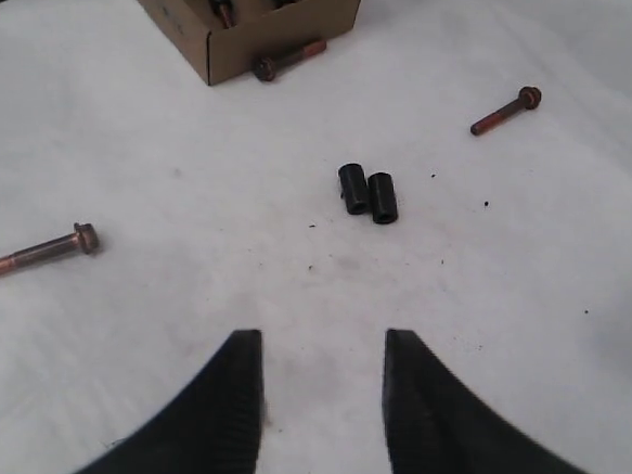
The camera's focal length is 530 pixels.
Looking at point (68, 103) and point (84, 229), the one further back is point (68, 103).
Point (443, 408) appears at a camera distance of 8 cm.
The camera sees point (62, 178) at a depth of 35 cm.
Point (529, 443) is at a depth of 8 cm.
